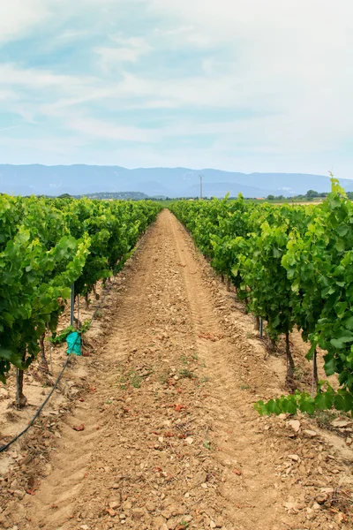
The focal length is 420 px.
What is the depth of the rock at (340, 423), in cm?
605.9
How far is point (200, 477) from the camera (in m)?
4.803
